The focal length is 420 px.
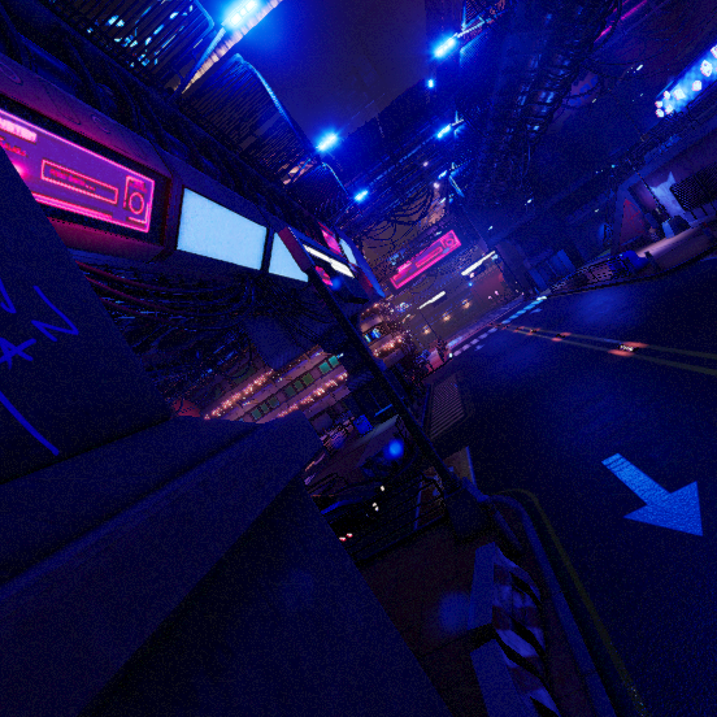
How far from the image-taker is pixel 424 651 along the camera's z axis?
6.07 m

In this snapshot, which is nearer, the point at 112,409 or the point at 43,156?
the point at 112,409

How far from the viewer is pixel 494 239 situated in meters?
45.3

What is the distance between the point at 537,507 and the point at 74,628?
8.18 metres

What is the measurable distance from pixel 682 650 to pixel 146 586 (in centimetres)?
516

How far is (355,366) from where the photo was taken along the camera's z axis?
30.3 metres

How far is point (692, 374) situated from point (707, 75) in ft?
131

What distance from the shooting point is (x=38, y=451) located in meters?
2.47

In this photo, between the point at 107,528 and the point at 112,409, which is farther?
the point at 112,409

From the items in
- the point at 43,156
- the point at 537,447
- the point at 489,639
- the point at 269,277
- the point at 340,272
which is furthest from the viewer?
the point at 269,277

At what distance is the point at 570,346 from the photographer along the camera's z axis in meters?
17.6

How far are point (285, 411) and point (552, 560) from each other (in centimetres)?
4197

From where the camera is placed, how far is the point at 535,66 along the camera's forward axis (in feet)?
63.8

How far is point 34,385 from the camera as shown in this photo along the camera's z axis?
2686 mm

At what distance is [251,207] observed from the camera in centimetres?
1288

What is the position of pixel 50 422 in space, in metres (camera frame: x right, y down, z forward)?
(-1.94, 0.40, 2.63)

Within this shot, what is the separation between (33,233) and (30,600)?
124 inches

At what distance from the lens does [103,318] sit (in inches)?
141

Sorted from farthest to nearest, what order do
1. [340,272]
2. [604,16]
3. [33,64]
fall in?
[604,16]
[340,272]
[33,64]

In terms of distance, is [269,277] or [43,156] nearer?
[43,156]

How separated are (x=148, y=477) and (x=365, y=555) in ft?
31.2

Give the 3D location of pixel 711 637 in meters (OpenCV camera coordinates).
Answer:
(3.49, 2.75, 4.11)

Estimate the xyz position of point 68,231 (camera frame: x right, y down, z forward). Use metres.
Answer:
(-4.65, -2.03, 6.67)
